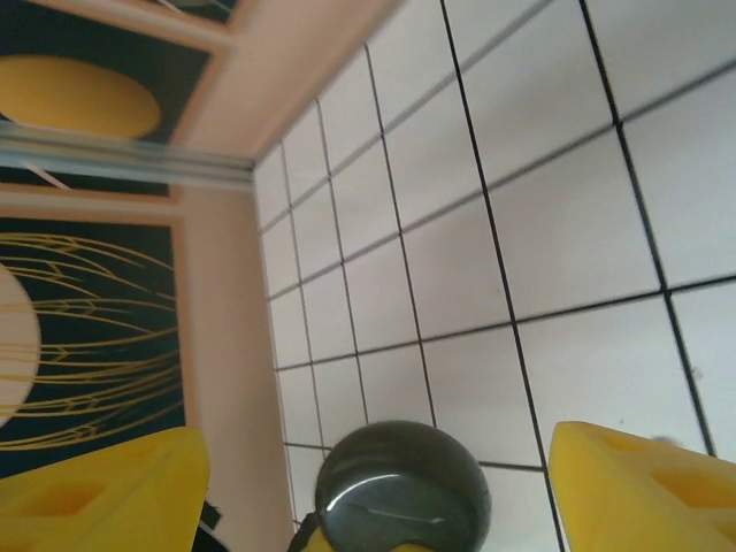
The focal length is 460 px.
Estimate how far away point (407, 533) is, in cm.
12.0
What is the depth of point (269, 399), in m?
0.663
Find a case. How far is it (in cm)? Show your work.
Location: (403, 489)
Edge pixels: (315, 486), (487, 486)
Span in pixels = 487 − 315 = 172 px
Actual span ≈ 4.7 cm
Distance = focal length × actual span / span in pixels = 460 × 4.7 / 172 = 12.6 cm
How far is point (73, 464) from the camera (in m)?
0.073
